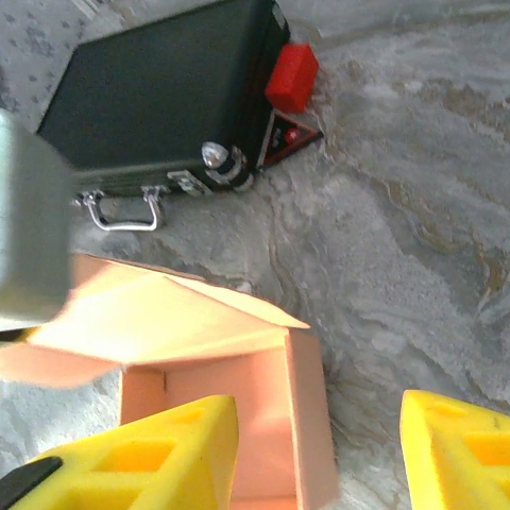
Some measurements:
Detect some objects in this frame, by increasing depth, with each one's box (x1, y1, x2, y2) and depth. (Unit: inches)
- black briefcase: [38, 0, 290, 231], 15.3 in
- red block: [266, 44, 320, 113], 15.3 in
- red black triangular object: [261, 110, 324, 168], 15.6 in

